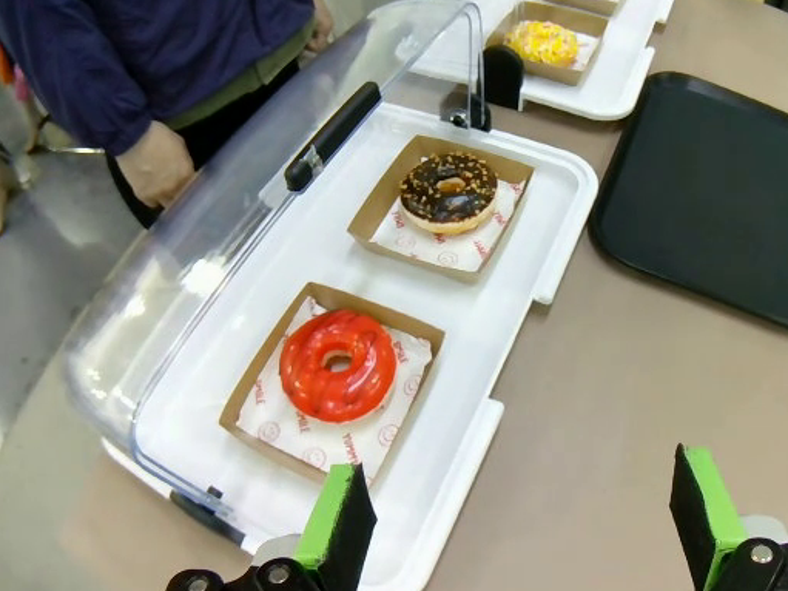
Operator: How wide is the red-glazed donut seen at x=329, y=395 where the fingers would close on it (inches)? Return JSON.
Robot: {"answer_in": 3.6}
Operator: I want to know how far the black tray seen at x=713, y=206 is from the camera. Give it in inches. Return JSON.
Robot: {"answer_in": 21.9}
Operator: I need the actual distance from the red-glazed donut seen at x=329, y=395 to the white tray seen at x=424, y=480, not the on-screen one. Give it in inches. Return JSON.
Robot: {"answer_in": 3.7}
